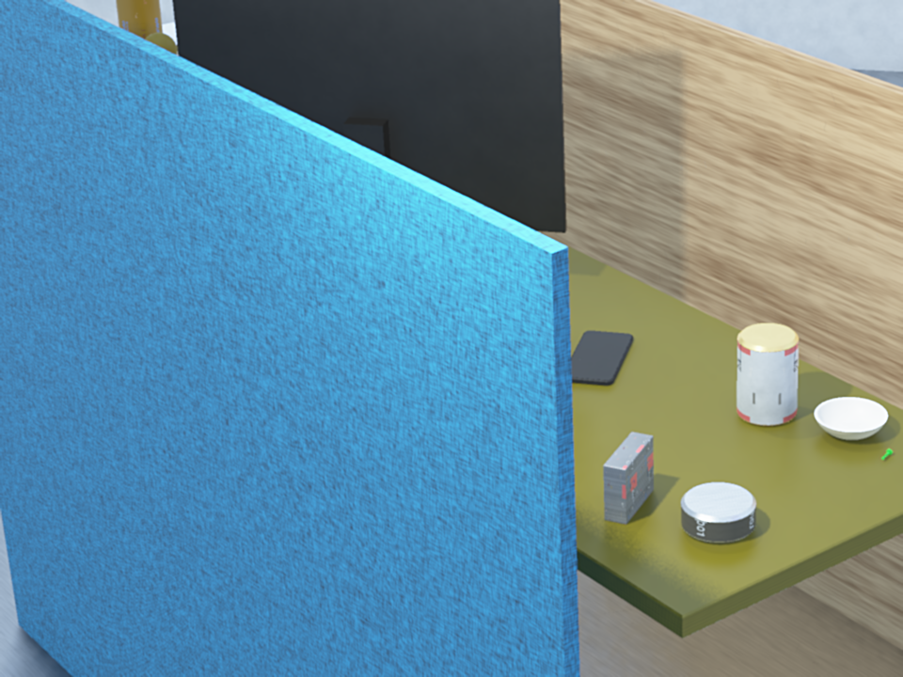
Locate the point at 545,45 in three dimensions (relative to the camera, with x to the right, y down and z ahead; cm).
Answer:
(12.1, -37.7, 296.0)

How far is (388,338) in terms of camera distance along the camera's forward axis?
2.464 metres

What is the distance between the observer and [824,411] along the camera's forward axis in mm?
2829

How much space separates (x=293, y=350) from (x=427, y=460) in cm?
26.8

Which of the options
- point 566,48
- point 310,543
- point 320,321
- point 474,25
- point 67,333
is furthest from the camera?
point 566,48

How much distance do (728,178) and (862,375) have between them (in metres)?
0.377

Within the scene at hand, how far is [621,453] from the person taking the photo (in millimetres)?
2644

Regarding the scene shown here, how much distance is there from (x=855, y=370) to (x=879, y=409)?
65.3cm

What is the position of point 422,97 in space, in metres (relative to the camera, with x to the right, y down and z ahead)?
(-0.038, -0.319, 3.039)

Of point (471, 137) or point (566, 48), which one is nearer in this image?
point (471, 137)

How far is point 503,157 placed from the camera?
304.6 centimetres

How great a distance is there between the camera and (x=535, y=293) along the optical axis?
2204 mm

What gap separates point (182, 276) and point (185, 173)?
0.504 feet

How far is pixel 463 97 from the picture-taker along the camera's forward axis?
302.3 centimetres

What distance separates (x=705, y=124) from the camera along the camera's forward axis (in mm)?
3579

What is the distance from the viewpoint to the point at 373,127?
120.01 inches

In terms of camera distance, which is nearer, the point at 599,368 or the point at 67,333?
the point at 599,368
